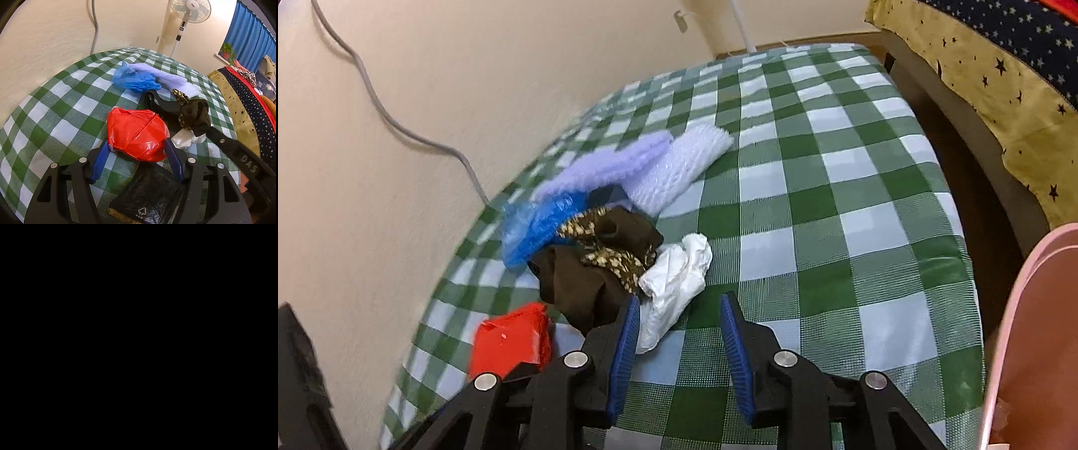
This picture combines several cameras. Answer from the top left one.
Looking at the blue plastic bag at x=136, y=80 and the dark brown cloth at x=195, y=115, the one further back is the blue plastic bag.
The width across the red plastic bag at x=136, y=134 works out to 70 mm.
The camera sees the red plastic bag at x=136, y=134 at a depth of 112 mm.
